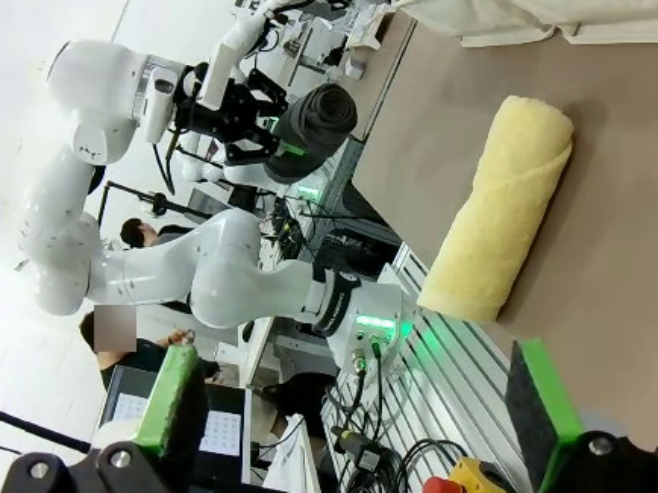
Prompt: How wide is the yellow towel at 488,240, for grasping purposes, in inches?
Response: roughly 2.7 in

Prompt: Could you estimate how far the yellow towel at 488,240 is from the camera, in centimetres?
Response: roughly 48.9 cm

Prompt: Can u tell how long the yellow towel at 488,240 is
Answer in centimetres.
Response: roughly 21.2 cm

